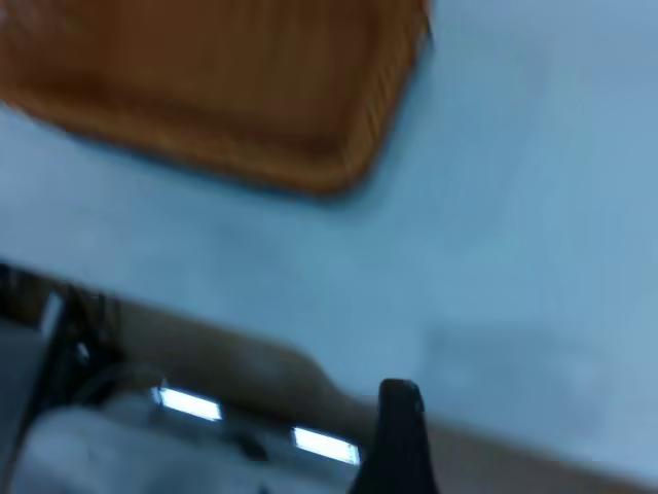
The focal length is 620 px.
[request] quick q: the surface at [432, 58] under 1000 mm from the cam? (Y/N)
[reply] Y
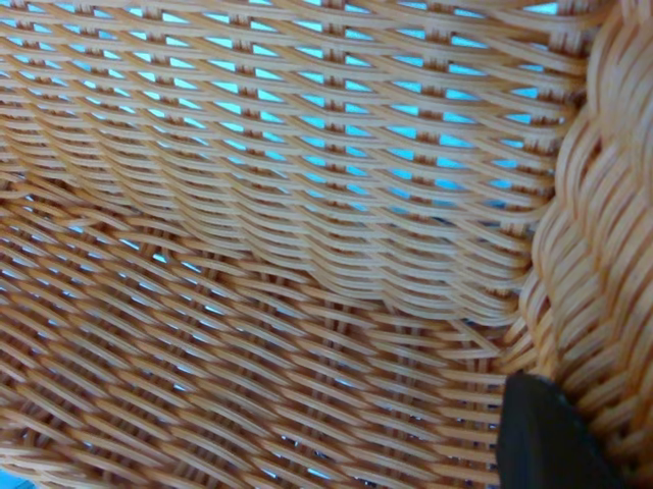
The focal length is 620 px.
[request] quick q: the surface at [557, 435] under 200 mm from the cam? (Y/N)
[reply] Y
